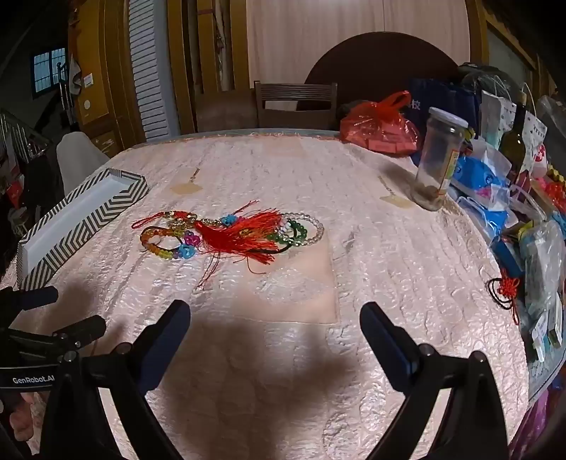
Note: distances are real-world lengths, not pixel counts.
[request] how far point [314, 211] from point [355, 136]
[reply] roughly 34.5 centimeters
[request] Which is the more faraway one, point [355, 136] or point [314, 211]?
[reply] point [355, 136]
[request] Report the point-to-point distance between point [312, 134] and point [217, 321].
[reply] roughly 59.9 centimeters
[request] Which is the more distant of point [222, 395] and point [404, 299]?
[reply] point [404, 299]
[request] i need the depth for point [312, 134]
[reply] roughly 59.7 centimeters
